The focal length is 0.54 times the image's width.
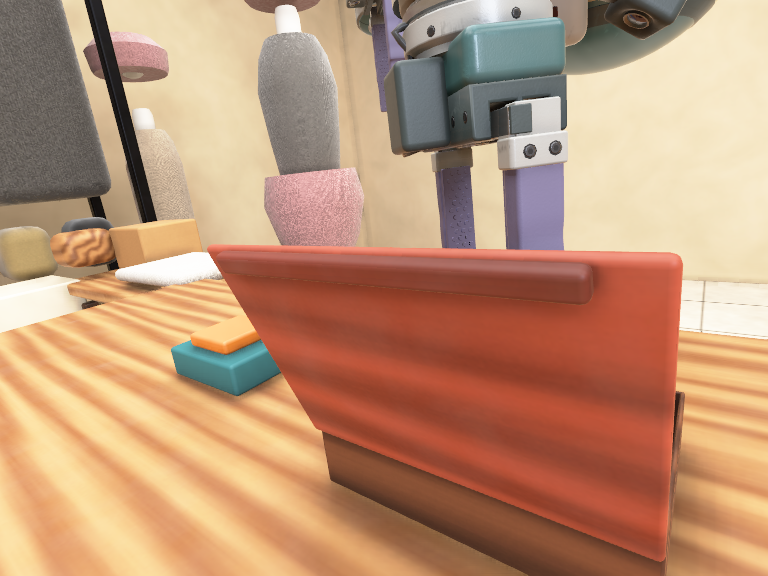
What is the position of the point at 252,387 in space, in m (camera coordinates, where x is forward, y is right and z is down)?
(0.499, -0.155, 0.118)

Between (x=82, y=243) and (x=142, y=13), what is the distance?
2.137m

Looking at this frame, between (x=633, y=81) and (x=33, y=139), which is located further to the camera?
(x=633, y=81)

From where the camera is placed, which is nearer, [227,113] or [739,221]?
[739,221]

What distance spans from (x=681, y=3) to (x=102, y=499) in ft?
1.600

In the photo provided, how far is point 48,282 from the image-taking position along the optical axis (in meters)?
1.605

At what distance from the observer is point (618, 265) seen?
0.114 metres

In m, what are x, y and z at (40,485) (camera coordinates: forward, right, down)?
(0.370, -0.301, 0.173)

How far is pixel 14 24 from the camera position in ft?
5.265

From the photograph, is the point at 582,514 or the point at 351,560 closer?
the point at 582,514

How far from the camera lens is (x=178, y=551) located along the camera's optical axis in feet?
0.934

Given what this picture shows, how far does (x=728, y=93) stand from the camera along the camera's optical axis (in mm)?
2694

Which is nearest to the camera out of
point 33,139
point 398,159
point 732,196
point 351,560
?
point 351,560

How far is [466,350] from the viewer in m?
0.169

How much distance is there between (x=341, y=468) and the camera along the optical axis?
0.320 metres

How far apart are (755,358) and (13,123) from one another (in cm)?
227.6

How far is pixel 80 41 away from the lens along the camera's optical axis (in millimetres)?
2539

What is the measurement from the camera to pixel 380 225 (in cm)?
465.6

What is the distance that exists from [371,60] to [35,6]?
3018 mm

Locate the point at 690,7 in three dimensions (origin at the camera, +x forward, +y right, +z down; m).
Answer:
(0.467, 0.339, -0.310)

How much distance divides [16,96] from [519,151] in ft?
7.183

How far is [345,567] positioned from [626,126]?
3586 mm

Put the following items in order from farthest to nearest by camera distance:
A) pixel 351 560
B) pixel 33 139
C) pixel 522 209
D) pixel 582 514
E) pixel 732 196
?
1. pixel 732 196
2. pixel 33 139
3. pixel 351 560
4. pixel 582 514
5. pixel 522 209
